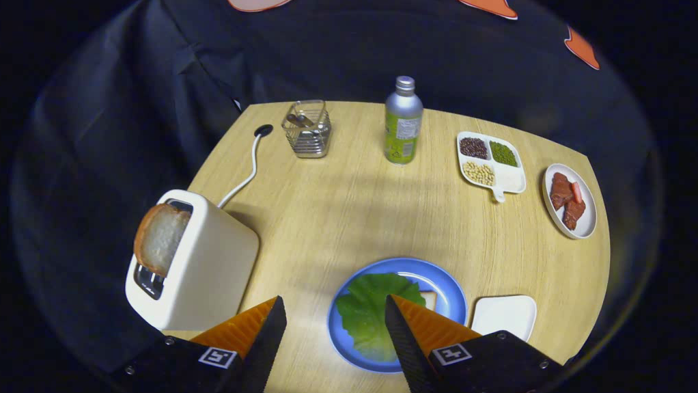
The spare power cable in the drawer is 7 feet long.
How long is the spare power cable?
7 feet
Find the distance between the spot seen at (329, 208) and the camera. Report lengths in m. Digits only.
0.405
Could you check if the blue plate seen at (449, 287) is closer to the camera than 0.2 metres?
no
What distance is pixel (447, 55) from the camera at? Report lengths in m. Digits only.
0.407
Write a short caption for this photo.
A gripper reaches over a wooden tabletop set with food, dishes and a bottle.
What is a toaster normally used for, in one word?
Toasting
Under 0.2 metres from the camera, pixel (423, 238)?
no
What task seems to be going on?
A two-fingered gripper seems to be helping make a sandwich.
